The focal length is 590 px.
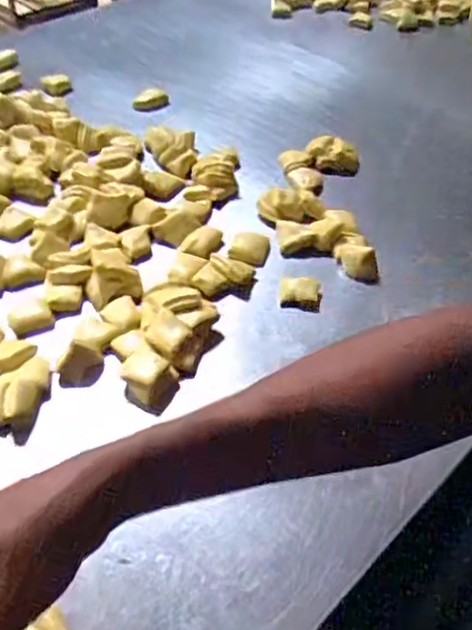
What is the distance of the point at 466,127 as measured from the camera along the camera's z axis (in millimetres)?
870

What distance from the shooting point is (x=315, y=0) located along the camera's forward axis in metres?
1.177

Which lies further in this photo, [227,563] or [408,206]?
[408,206]

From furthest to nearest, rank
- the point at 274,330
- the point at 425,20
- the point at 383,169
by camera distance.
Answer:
1. the point at 425,20
2. the point at 383,169
3. the point at 274,330

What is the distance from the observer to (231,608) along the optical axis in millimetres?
414

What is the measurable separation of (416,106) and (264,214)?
0.369 m

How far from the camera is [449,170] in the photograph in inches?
33.97

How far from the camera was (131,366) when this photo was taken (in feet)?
1.769

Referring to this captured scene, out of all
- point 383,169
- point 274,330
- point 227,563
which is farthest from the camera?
point 383,169

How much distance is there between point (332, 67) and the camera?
987mm

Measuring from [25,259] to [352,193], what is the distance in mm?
438

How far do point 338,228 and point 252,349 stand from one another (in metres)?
0.190

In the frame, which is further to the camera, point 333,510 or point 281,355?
point 281,355

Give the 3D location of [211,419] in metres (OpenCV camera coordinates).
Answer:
(-0.013, 0.057, 0.320)

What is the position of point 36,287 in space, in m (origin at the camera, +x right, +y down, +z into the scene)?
(-0.208, -0.028, 0.619)

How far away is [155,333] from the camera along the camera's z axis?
555 millimetres

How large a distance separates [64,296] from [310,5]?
35.40 inches

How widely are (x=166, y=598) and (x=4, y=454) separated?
183mm

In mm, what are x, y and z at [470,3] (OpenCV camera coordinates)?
(483, -642, 1221)

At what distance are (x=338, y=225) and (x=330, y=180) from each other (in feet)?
0.426

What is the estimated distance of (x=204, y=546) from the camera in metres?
0.435

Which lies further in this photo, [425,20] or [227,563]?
[425,20]

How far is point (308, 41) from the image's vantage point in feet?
3.489
